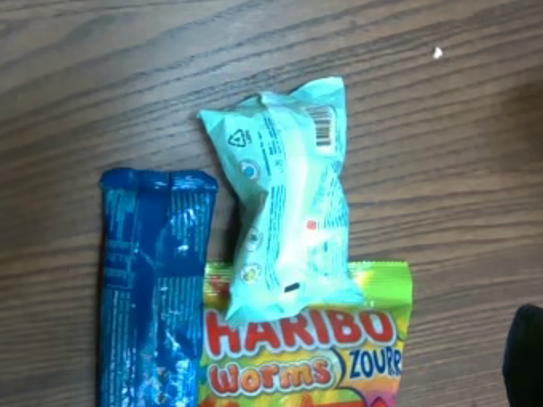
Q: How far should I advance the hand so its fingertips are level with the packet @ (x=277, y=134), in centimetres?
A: 17.0
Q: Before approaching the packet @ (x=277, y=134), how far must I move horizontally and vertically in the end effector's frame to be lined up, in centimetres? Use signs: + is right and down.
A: 2.7, 3.7
